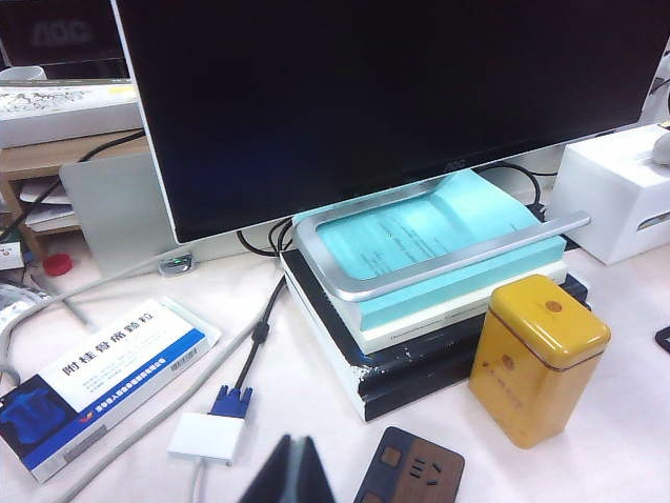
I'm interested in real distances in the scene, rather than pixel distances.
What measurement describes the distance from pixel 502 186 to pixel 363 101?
397 mm

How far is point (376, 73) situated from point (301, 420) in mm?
318

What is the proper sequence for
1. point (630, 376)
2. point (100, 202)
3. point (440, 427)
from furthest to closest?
point (100, 202) → point (630, 376) → point (440, 427)

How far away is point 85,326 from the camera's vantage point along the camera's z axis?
0.557 meters

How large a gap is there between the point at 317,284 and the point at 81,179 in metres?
0.283

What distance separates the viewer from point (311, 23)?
0.329 metres

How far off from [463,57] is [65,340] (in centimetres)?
50.6

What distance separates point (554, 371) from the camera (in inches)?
14.27

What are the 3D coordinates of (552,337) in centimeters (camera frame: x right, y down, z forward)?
(16.5, 6.5, 36.1)

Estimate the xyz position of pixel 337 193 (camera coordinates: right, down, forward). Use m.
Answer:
(0.002, -0.052, 0.421)

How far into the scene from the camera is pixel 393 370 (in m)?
0.448

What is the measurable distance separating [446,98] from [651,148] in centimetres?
37.9

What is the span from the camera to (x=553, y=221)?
20.94 inches

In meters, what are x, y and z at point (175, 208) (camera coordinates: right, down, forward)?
(-0.121, -0.032, 0.364)

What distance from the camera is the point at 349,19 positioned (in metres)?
0.339

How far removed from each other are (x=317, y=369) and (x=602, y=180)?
0.421m

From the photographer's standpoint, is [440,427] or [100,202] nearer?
[440,427]

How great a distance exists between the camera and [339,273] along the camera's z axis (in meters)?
0.467

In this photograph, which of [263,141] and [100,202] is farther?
[100,202]

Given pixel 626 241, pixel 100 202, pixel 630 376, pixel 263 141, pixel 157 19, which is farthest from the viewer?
pixel 626 241

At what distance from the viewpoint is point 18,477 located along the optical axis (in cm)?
41.8

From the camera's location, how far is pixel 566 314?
1.242 feet

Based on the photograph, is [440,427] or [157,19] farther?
[440,427]
